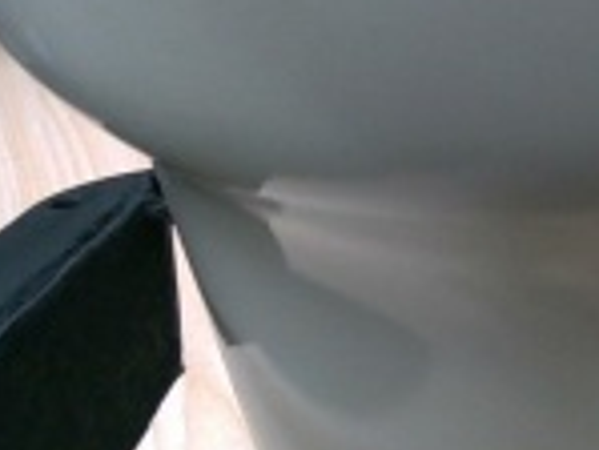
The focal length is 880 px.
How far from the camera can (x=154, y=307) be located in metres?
0.089

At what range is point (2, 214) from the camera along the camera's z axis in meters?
0.298

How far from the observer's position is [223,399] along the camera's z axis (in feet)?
0.742

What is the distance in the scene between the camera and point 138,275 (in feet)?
0.282
